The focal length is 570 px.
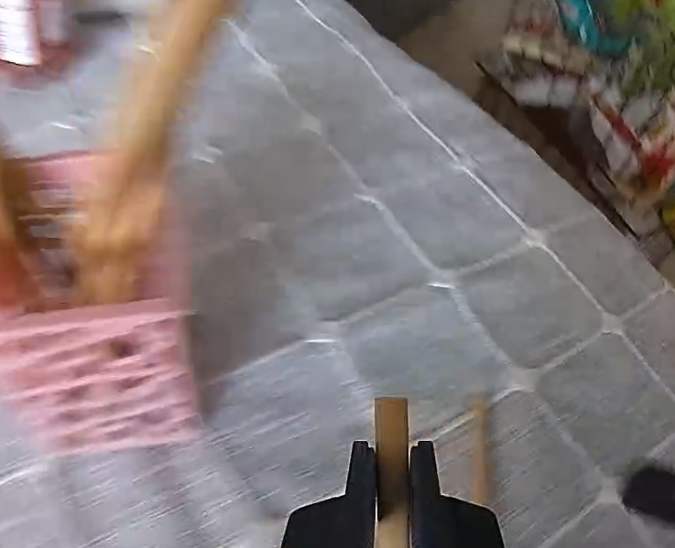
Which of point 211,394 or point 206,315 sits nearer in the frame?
point 211,394

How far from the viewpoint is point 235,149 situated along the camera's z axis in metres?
0.333

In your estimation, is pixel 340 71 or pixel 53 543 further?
pixel 340 71

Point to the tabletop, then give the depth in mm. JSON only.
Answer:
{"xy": [489, 238], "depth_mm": 316}

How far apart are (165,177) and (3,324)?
2.64 inches

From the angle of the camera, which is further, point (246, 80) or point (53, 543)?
point (246, 80)

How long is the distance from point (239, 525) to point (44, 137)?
0.868 feet

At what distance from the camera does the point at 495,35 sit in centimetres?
113.1

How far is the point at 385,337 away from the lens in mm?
268

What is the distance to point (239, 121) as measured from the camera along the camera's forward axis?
1.147 feet

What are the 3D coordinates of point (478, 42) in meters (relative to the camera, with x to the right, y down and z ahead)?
(0.283, -0.491, 1.087)

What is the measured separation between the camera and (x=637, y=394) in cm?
26.1

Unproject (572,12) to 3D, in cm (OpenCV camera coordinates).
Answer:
(22.6, -26.8, 48.6)

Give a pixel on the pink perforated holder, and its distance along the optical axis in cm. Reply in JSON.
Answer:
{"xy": [77, 320], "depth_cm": 14.4}

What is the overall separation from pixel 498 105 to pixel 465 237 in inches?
14.92

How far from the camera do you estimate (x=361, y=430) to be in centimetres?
23.8

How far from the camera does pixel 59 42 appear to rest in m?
0.335

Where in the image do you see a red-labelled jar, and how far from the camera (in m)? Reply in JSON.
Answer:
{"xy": [17, 18], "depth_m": 0.300}

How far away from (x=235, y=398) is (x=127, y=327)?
9.6 centimetres

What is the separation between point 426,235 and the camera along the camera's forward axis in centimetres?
31.1
